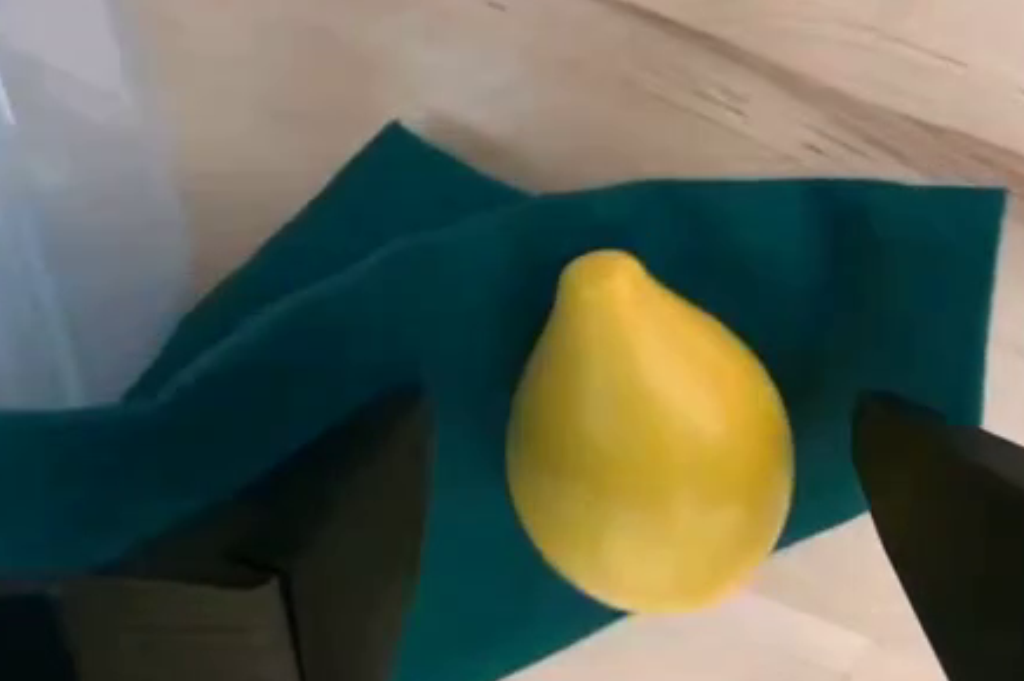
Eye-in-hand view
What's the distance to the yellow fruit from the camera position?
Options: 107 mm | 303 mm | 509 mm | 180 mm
107 mm
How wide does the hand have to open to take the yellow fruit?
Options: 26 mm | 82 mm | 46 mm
46 mm
